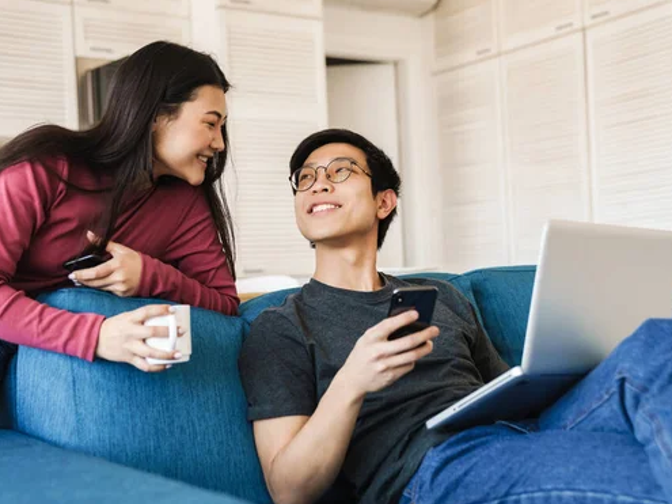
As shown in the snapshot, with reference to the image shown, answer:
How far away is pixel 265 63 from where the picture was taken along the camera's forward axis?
203 inches

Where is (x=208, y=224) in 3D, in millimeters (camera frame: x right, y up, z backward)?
(-278, 59, -1961)

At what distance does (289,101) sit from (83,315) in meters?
3.92

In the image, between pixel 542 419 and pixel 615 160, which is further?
pixel 615 160

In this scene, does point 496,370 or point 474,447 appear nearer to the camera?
point 474,447

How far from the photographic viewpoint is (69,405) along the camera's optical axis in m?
1.50

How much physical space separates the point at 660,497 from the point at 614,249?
42 cm

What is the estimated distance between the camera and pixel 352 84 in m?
6.32

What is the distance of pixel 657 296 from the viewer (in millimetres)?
1625

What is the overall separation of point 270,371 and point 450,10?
499cm

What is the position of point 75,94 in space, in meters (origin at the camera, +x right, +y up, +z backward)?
(-1.35, 0.82, -4.66)

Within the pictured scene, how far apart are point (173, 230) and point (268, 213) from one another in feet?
10.8

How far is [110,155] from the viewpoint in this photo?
1767 millimetres

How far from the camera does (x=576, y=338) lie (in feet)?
4.81

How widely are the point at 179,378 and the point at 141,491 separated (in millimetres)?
493

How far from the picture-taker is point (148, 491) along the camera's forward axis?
3.54 ft

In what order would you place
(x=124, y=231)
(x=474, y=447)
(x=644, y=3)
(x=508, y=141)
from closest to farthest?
(x=474, y=447)
(x=124, y=231)
(x=644, y=3)
(x=508, y=141)

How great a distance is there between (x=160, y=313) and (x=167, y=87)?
608 mm

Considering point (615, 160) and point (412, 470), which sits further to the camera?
point (615, 160)

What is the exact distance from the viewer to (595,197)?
5.25 m

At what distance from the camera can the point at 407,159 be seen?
633 cm

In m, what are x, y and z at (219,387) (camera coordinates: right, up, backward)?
(-0.21, -0.24, -1.62)

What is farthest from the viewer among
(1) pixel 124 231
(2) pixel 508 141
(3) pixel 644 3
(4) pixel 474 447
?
(2) pixel 508 141
